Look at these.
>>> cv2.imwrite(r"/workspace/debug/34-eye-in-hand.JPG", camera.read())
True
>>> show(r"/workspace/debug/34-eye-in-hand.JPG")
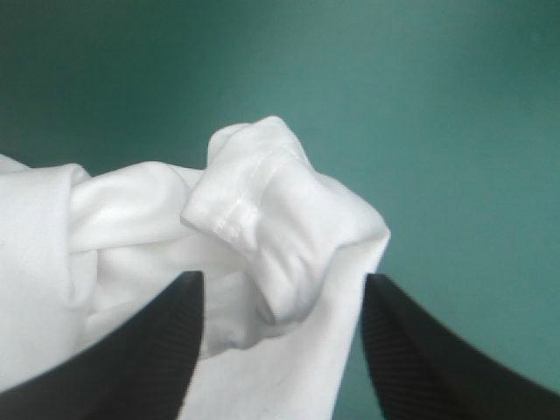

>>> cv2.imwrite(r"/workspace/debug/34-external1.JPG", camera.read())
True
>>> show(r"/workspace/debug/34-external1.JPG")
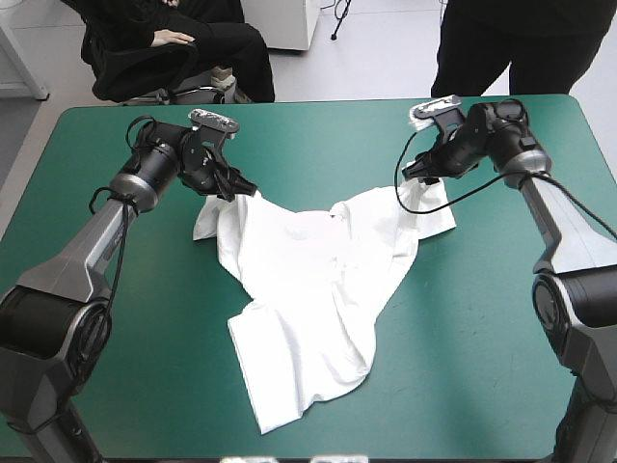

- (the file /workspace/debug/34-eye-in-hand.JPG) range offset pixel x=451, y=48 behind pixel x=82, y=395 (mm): 168
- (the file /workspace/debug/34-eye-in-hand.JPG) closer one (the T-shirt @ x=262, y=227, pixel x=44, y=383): pixel x=44, y=383
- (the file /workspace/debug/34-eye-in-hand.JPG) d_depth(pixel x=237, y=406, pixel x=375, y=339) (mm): 91
